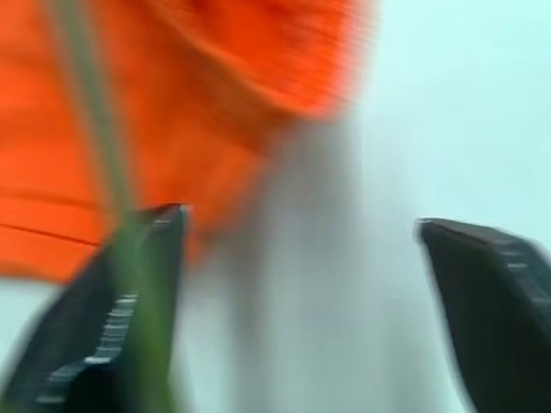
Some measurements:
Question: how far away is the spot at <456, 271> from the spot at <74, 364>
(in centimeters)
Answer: 6 cm

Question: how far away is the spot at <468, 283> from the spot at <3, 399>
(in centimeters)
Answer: 7 cm

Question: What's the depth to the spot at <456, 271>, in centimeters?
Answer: 9 cm

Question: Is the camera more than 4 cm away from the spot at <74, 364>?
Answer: yep

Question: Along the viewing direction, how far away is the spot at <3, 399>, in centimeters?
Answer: 6 cm

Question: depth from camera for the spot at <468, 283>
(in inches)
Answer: 3 in

